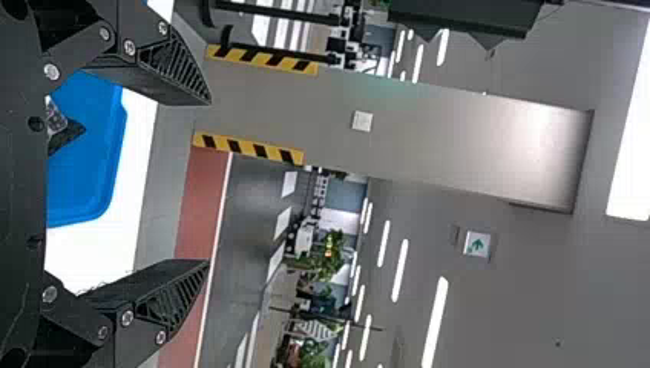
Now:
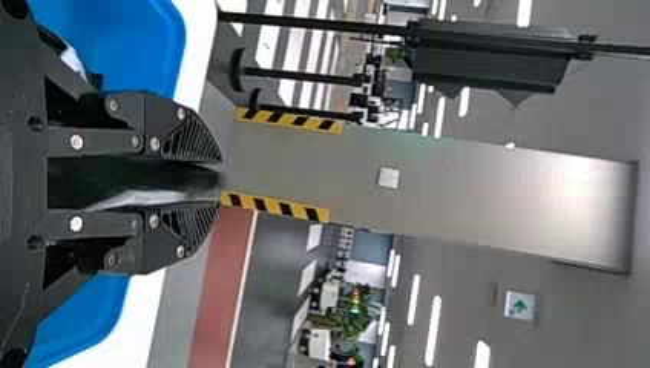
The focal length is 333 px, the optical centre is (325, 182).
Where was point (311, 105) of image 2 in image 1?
[287, 45]
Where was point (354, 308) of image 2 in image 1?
[328, 252]
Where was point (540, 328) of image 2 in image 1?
[493, 264]
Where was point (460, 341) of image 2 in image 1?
[424, 278]
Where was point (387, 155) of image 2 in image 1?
[361, 99]
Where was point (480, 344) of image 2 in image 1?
[441, 279]
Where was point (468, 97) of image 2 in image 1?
[446, 43]
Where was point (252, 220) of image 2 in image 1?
[227, 163]
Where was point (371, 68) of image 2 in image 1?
[350, 10]
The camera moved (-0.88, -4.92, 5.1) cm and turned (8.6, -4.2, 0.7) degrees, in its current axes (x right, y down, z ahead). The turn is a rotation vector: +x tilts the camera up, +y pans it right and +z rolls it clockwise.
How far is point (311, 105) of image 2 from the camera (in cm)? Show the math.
Same point in image 1: (287, 45)
Lens distortion: small
Without the rotation = (287, 45) rotated by (-8.6, 4.2, -0.7) degrees = (312, 101)
Shift in y = 101 - 105 = -4 px, too small to triangulate
Depth ≈ 469.1 cm
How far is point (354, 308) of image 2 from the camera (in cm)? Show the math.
Same point in image 1: (328, 252)
Lens distortion: small
Without the rotation = (328, 252) rotated by (-8.6, 4.2, -0.7) degrees = (354, 306)
Shift in y = 306 - 308 = -2 px, too small to triangulate
Depth ≈ 901.4 cm
